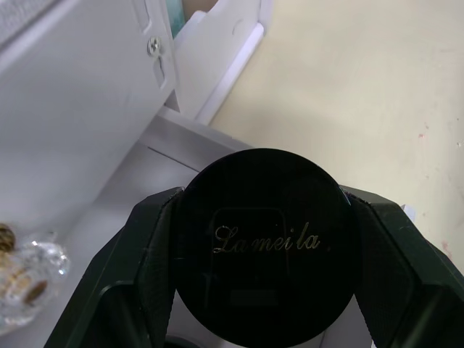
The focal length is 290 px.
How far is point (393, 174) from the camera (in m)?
0.17
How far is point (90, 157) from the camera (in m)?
0.08
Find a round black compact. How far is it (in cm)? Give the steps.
Position in the image: (264, 241)
Opposite edges: (170, 247), (359, 247)
Size in the image = 359 - 170 = 189 px
Real size ~ 5.0 cm
Depth = focal length * real size / size in the image = 290 * 5.0 / 189 = 7.7 cm
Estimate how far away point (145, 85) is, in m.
0.09
